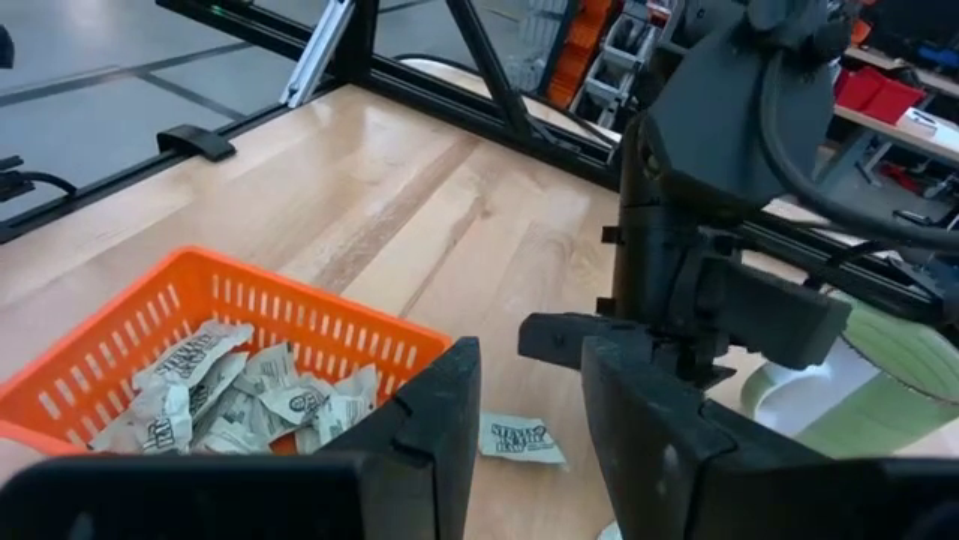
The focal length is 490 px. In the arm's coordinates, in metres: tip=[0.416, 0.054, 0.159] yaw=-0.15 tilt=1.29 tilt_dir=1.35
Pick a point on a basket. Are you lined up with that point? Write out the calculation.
Basket: at (68, 395)
Where the gripper would land if it went straight down: below the picture
Offset right in the picture ≈ -0.158 m
Offset up in the picture ≈ 0.052 m
Picture right, in the arm's axes = (cos(yaw), sin(yaw)) = (cos(-0.15), sin(-0.15)) = (0.989, -0.149)
Picture up, in the arm's axes = (-sin(yaw), cos(yaw)) = (0.149, 0.989)
Move = offset right × picture right + offset up × picture up = -0.158 × (0.989, -0.149) + 0.052 × (0.149, 0.989) = (-0.149, 0.075) m
Goal = tip + move = (0.416, 0.054) + (-0.149, 0.075) = (0.267, 0.129) m
Length of the move = √((-0.149)² + 0.075²) = 0.167 m
Lined up (within 0.02 m)? 0.167 ≥ 0.02, so no
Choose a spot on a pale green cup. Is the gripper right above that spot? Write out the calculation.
Pale green cup: at (857, 405)
Where the gripper would land if it went straight down: below the picture
Offset right in the picture ≈ 0.225 m
Offset up in the picture ≈ 0.093 m
Picture right, in the arm's axes = (cos(yaw), sin(yaw)) = (cos(-0.15), sin(-0.15)) = (0.989, -0.149)
Picture up, in the arm's axes = (-sin(yaw), cos(yaw)) = (0.149, 0.989)
Move = offset right × picture right + offset up × picture up = 0.225 × (0.989, -0.149) + 0.093 × (0.149, 0.989) = (0.236, 0.058) m
Goal = tip + move = (0.416, 0.054) + (0.236, 0.058) = (0.652, 0.112) m
Length of the move = √(0.236² + 0.058²) = 0.243 m
Lined up (within 0.02 m)? 0.243 ≥ 0.02, so no
